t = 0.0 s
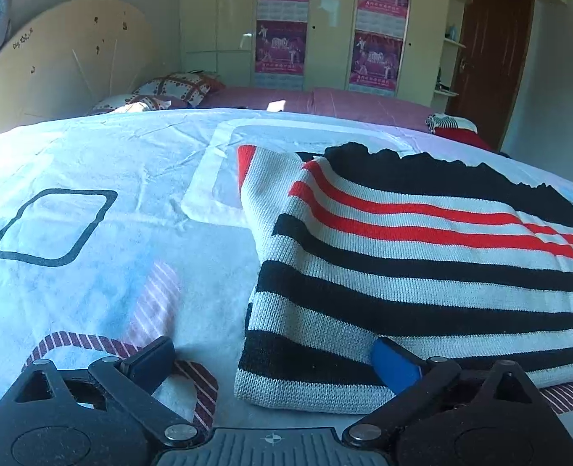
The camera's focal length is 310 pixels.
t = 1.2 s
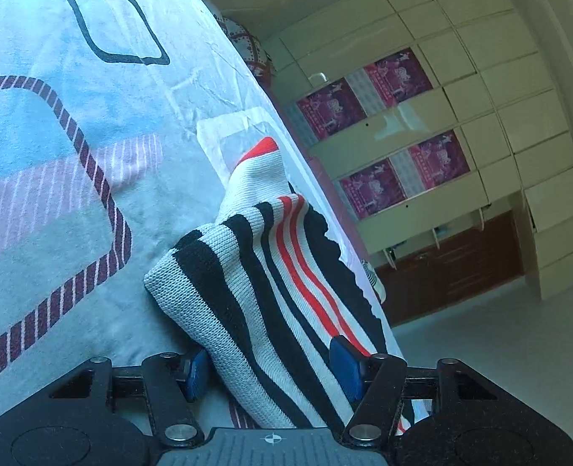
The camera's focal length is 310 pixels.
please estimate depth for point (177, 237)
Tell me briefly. Somewhere near 17.7 cm.
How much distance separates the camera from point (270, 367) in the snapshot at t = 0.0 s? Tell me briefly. 12.4 cm, roughly.
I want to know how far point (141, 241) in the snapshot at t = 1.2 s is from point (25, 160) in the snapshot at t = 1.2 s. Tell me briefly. About 7.6 cm, straight-line.
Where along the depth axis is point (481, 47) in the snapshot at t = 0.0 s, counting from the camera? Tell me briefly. Maybe 236.1 cm.
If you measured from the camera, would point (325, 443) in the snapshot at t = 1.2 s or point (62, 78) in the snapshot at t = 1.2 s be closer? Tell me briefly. Point (325, 443) in the snapshot at t = 1.2 s.
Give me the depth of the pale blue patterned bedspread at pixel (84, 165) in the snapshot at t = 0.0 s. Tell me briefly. Maybe 32.0 cm.
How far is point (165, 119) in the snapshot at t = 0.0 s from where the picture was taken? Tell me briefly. 43.3 cm or so.
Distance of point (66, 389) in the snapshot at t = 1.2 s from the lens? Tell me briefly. 6.7 cm or so.
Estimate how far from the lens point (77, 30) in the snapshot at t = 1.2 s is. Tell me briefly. I'd estimate 15.2 cm.
